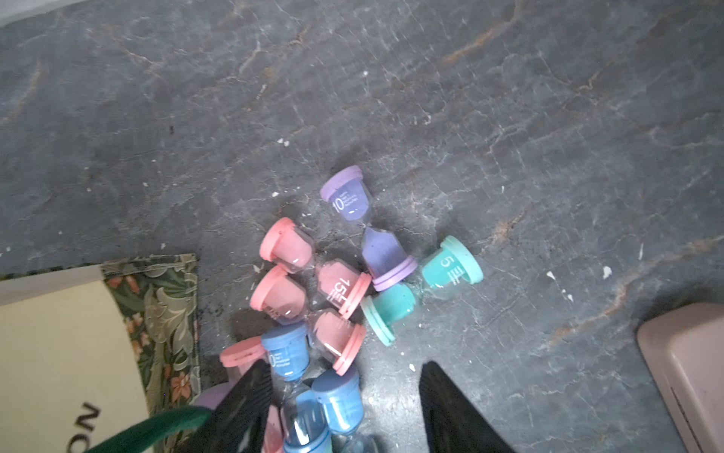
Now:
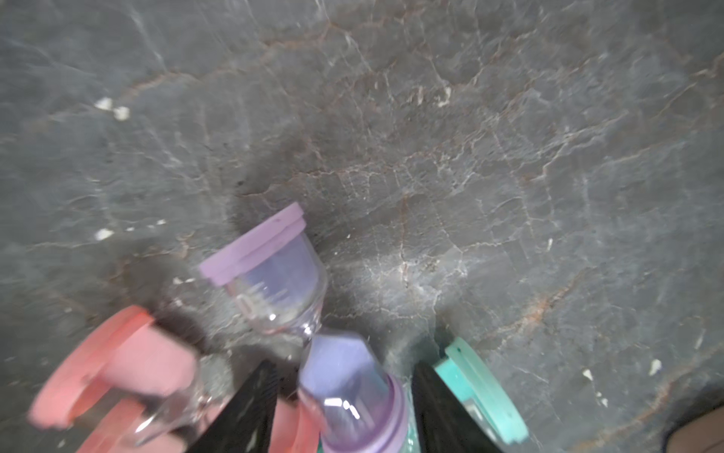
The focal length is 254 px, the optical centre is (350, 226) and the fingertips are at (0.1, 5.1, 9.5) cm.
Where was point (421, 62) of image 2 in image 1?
[414, 106]
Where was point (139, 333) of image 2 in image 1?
[290, 229]
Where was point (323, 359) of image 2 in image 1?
[373, 242]
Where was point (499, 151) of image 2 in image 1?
[462, 141]
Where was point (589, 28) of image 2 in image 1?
[503, 78]
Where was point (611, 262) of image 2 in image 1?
[549, 198]
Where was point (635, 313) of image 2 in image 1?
[577, 232]
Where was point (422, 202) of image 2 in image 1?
[421, 171]
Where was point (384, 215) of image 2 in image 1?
[401, 178]
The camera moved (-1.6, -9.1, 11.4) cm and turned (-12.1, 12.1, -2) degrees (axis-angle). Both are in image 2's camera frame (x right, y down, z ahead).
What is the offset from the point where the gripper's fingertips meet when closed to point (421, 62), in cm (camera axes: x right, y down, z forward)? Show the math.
Match in image 1: (414, 106)
Lens distortion: small
Without the rotation = (414, 106) rotated by (12.1, -12.1, 2) degrees = (369, 39)
Disparity in x = 369 - 421 = -52 px
Pixels from centre = 369 - 350 = 19 px
Depth = (focal length · move right - pixels from centre · move ahead) / disparity = (254 · (-1.6) - 19 · 11.4) / (-52) = (-406.4 - 216.6) / (-52) = -623 / (-52) = 12.0 cm
Right of the camera ≈ 3.4 cm
Down from the camera ≈ -7.3 cm
Offset = (right, down, depth) - fingertips = (3.4, -7.3, 12.0) - (0.1, 5.1, 9.5) = (3.3, -12.4, 2.5) cm
Is that point where the fingertips would close? no
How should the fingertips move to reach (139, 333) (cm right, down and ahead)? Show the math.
Match in image 1: (290, 229)
Lens distortion: small
Without the rotation = (290, 229) rotated by (12.1, -12.1, 2) degrees = (228, 169)
Disparity in y = 169 - 333 = -164 px
Pixels from centre = 169 - 226 = -57 px
Depth = (focal length · move down - pixels from centre · move ahead) / disparity = (254 · (-9.1) - (-57) · 11.4) / (-164) = (-2311.4 - (-649.8)) / (-164) = -1661.6 / (-164) = 10.1 cm
Right of the camera ≈ -8.4 cm
Down from the camera ≈ 4.0 cm
Offset = (right, down, depth) - fingertips = (-8.4, 4.0, 10.1) - (0.1, 5.1, 9.5) = (-8.5, -1.1, 0.6) cm
Is that point where the fingertips would close? no
